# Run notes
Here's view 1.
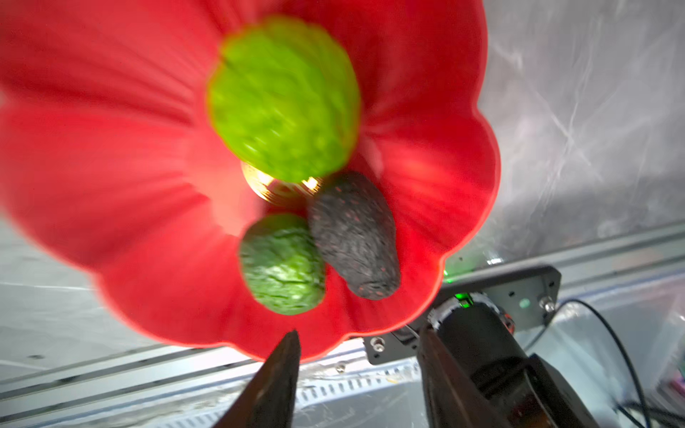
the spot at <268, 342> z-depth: 18.1cm
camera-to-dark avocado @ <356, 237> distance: 13.8cm
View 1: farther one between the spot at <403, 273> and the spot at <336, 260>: The spot at <403, 273>
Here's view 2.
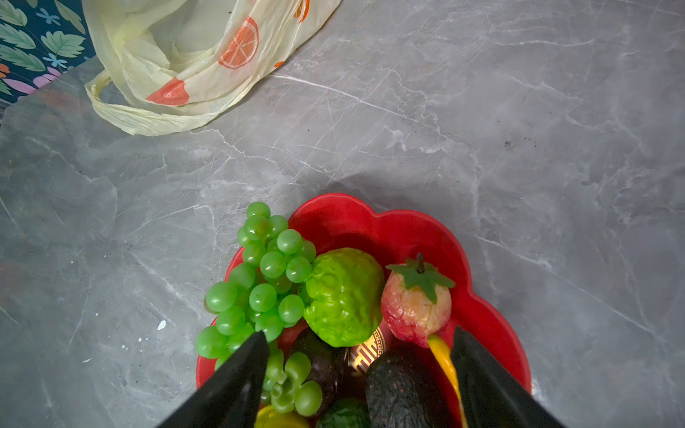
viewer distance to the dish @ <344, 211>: 21.4cm
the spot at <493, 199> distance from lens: 21.8cm
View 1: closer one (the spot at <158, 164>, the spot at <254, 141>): The spot at <254, 141>
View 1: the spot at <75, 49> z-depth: 11.0cm
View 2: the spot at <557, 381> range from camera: 17.9cm
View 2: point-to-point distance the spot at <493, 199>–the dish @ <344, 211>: 13.5cm
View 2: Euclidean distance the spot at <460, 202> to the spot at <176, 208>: 35.4cm
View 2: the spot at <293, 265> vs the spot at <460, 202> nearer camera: The spot at <293, 265>
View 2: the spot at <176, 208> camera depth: 32.2cm
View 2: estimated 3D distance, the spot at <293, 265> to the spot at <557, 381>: 21.4cm
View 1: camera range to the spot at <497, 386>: 16.6cm
